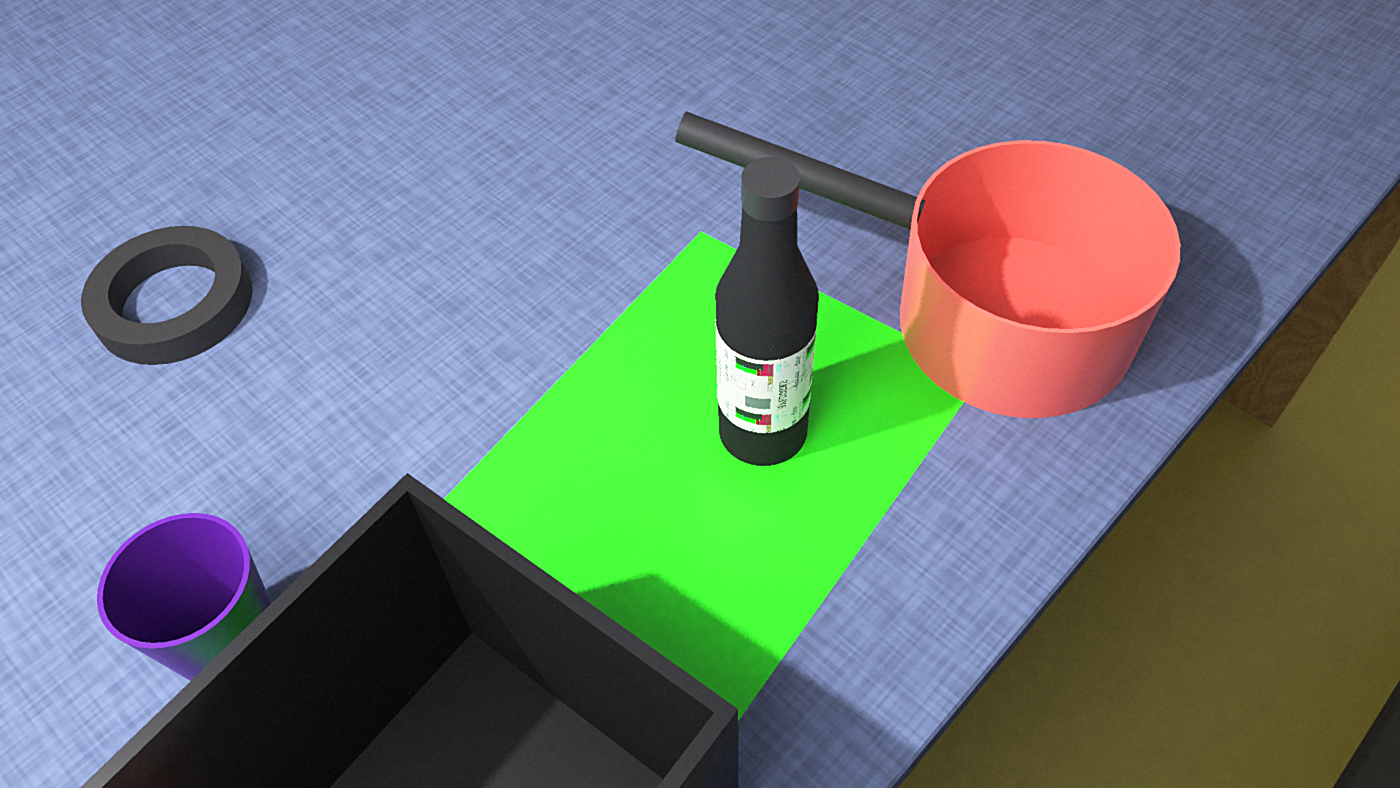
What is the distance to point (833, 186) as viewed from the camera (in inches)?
30.29

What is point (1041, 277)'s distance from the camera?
0.84 metres

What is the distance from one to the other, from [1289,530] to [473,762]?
1148mm

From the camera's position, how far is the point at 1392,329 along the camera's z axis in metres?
1.59

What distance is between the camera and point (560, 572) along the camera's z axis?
721 mm

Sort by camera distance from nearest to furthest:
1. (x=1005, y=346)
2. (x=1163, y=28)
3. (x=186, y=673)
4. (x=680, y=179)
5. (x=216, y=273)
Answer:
(x=186, y=673) < (x=1005, y=346) < (x=216, y=273) < (x=680, y=179) < (x=1163, y=28)

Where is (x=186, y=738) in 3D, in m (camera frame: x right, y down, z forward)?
(-0.227, 0.152, 0.511)

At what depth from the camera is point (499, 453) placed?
30.44 inches

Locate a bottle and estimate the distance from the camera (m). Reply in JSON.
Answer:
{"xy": [766, 323], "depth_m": 0.645}

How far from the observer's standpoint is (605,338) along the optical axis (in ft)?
2.72

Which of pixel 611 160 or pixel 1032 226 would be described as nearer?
pixel 1032 226

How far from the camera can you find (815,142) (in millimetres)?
941

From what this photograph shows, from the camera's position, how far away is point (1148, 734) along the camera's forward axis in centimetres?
127.8

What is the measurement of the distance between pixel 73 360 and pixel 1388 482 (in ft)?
4.80

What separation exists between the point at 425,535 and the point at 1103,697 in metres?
0.96

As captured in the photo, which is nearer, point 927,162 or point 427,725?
point 427,725

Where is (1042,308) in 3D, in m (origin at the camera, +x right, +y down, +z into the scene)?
(0.245, -0.061, 0.828)

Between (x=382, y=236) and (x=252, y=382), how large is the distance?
0.509 ft

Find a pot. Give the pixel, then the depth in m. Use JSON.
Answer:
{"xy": [1010, 263], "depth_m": 0.853}
